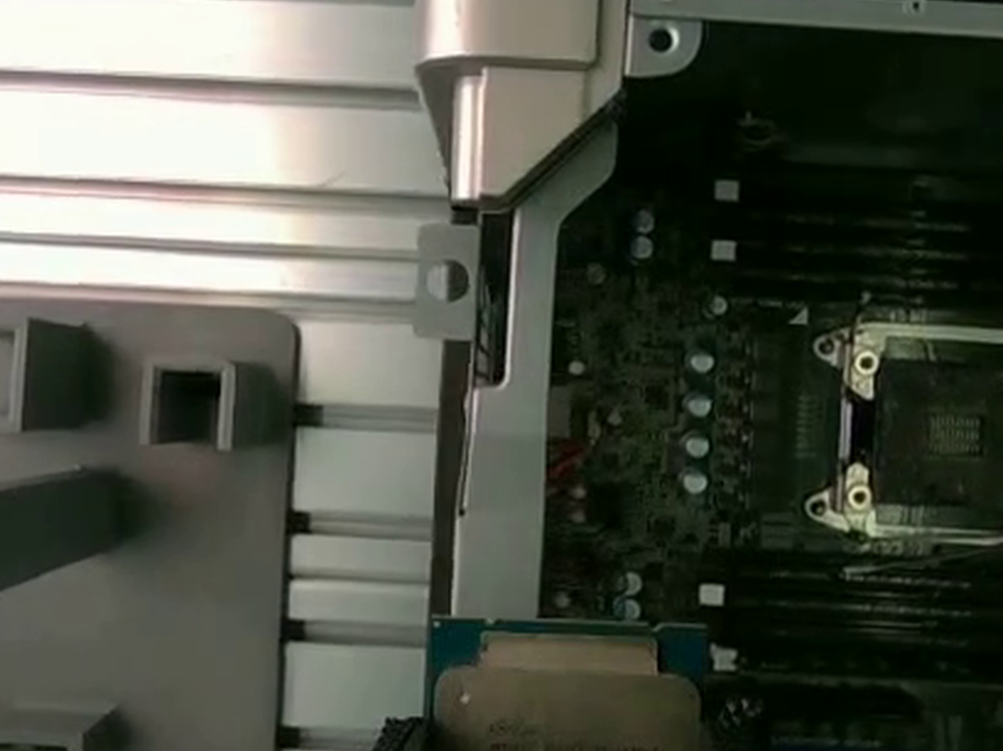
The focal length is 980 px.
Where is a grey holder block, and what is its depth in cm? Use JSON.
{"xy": [50, 386], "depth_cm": 33.1}
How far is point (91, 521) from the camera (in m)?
0.34
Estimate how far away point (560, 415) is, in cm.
32.8
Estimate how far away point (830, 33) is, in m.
0.20
